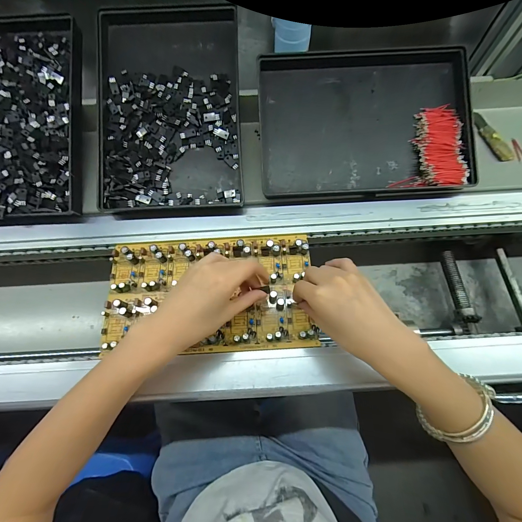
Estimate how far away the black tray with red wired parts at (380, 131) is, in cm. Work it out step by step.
Edges: (259, 124), (473, 124)
True span ≈ 30.0 cm
Span in the image = 473 − 259 = 214 px
Focal length ≈ 280 px
Distance from the camera = focal length × true span ÷ span in the image = 280 × 30.0 ÷ 214 = 39.3 cm
